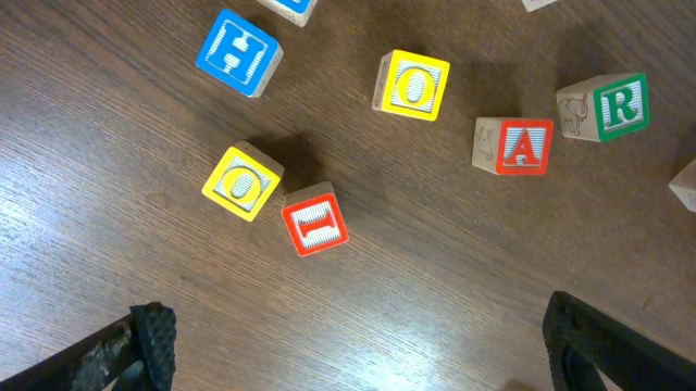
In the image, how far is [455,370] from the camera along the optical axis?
0.263 meters

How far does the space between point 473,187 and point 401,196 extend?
47 mm

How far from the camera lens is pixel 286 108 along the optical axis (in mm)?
204

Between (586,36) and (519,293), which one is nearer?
(586,36)

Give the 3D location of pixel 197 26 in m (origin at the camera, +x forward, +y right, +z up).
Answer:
(0.189, -0.081, 0.092)

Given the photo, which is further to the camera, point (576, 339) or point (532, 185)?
point (532, 185)

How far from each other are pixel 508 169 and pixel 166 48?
7.78 inches

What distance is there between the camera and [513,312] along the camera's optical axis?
0.254m

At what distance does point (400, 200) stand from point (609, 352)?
0.161 metres

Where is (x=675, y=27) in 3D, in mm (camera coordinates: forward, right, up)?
(213, 199, 102)

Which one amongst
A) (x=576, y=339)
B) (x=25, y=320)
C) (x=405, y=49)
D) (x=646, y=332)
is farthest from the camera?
(x=646, y=332)

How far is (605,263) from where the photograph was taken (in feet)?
0.822

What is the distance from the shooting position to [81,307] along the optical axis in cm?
22.4

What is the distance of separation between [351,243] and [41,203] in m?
0.185

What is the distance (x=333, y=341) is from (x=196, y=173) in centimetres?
14.5

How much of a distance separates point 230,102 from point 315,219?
0.273 feet

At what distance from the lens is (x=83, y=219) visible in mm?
209

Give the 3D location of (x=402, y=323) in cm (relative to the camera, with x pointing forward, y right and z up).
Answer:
(24.8, 3.8, -8.9)

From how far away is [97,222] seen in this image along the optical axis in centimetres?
21.0

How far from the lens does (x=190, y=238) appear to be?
21.8cm

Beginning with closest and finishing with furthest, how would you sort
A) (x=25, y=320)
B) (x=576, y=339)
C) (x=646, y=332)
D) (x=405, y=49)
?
(x=576, y=339), (x=405, y=49), (x=25, y=320), (x=646, y=332)

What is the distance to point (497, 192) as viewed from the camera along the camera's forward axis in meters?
0.229

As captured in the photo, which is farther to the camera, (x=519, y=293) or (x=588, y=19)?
(x=519, y=293)
